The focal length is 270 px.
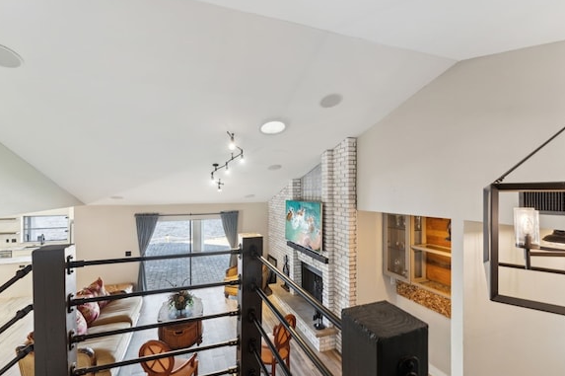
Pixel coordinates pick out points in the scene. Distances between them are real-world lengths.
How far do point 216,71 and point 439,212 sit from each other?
8.29 feet

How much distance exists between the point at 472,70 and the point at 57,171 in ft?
16.1

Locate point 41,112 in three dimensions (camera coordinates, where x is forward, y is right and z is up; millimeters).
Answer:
(2381, -2186, 679)

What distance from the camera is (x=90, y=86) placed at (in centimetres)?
213

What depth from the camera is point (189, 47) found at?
194 centimetres

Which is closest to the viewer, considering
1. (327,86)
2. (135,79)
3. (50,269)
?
(50,269)

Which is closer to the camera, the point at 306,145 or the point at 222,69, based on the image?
the point at 222,69

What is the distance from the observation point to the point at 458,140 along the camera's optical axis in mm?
2684

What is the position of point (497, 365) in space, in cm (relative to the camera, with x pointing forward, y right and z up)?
(267, 206, -171)

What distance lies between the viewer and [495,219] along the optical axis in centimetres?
134

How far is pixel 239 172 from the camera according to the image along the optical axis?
4707 millimetres

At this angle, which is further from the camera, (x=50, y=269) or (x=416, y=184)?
(x=416, y=184)

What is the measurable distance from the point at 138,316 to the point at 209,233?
2.64 meters

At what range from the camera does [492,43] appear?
2123 mm

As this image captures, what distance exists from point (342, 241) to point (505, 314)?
1920mm

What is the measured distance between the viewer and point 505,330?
8.95ft

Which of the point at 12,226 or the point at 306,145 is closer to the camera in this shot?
the point at 306,145

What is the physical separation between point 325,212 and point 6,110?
3896 millimetres

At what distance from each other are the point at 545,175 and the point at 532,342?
1.85 meters

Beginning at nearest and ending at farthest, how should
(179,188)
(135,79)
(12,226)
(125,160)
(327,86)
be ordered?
(135,79) < (327,86) < (125,160) < (179,188) < (12,226)

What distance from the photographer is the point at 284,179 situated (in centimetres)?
556

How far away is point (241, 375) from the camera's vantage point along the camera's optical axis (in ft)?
4.66

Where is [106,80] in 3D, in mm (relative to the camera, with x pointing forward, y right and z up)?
(2099, -1391, 848)
